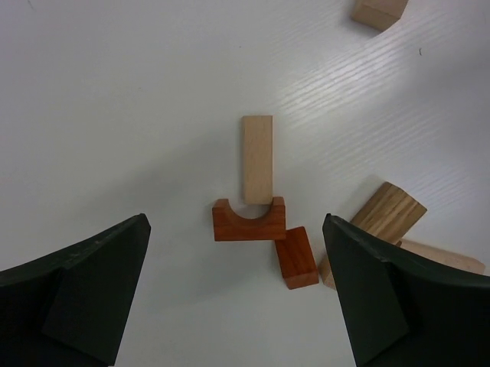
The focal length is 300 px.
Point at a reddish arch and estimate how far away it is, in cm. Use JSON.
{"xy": [248, 222], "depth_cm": 26.3}
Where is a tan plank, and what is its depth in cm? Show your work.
Location: (259, 159)
Opposite edges: (256, 115), (256, 204)
Apparent size = 204 − 115 = 89 px
Real size ≈ 7.5 cm
Depth = focal length × real size / apparent size = 300 × 7.5 / 89 = 25.3 cm
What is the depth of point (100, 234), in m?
0.115
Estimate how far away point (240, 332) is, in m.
0.298
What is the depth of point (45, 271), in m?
0.079
